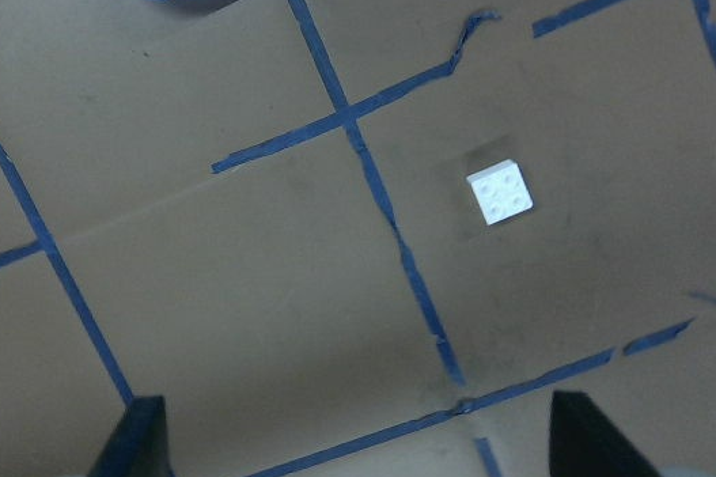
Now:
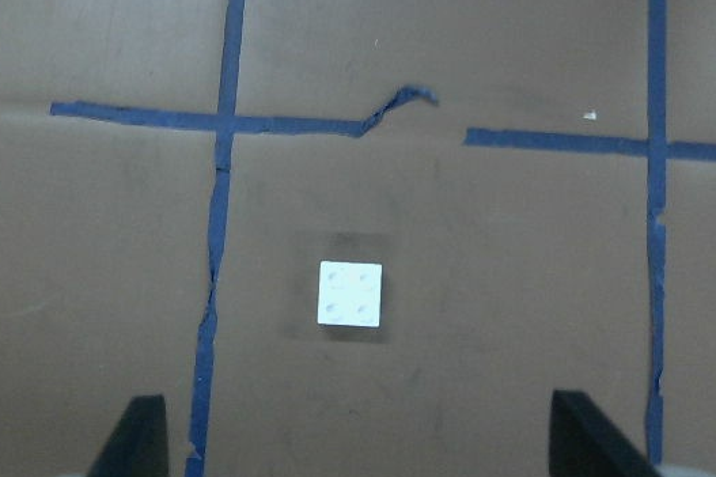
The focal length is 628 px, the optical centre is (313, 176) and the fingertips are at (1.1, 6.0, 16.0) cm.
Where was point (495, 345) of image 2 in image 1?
[617, 173]
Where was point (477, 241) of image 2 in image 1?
[575, 106]
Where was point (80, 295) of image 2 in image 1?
[308, 281]
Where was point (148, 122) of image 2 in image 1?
[289, 144]
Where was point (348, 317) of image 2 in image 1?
[509, 210]
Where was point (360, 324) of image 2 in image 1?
[520, 210]
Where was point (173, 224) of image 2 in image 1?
[346, 205]
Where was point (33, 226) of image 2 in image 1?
[249, 254]
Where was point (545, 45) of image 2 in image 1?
out of view
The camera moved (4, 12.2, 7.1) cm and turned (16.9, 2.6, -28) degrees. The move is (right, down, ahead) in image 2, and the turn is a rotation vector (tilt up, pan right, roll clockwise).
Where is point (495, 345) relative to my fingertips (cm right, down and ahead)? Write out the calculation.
In image 1: (617, 173)
Lens distortion: small
With the camera's turn undone = (617, 173) rotated by (-16.9, -2.6, 28) degrees = (523, 503)
Parallax in y = 503 - 345 = 158 px
Pixels from centre = 503 - 176 = 327 px
Depth = (focal length * move down - pixels from centre * move ahead) / parallax = (628 * 12.2 - 327 * 7.1) / 158 = (7661.6 - 2321.7) / 158 = 5339.9 / 158 = 33.8 cm
Right of the camera = (x - centre x) * depth / focal length = (495 - 313) * 33.8 / 628 = 9.8 cm
Down from the camera = (y - centre y) * depth / focal length = (345 - 176) * 33.8 / 628 = 9.1 cm
From the fingertips = (right, down, depth) - fingertips = (9.8, 9.1, 33.8) - (1.1, 6.0, 16.0) = (8.7, 3.1, 17.8) cm
Is that point where the fingertips would close? no
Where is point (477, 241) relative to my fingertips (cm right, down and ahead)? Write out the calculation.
In image 1: (575, 106)
Lens distortion: small
With the camera's turn undone = (575, 106) rotated by (-16.9, -2.6, 28) degrees = (510, 414)
Parallax in y = 414 - 241 = 173 px
Pixels from centre = 414 - 176 = 238 px
Depth = (focal length * move down - pixels from centre * move ahead) / parallax = (628 * 12.2 - 238 * 7.1) / 173 = (7661.6 - 1689.8) / 173 = 5971.8 / 173 = 34.5 cm
Right of the camera = (x - centre x) * depth / focal length = (477 - 313) * 34.5 / 628 = 9.0 cm
Down from the camera = (y - centre y) * depth / focal length = (241 - 176) * 34.5 / 628 = 3.6 cm
From the fingertips = (right, down, depth) - fingertips = (9.0, 3.6, 34.5) - (1.1, 6.0, 16.0) = (7.9, -2.4, 18.5) cm
Is that point where the fingertips would close? no
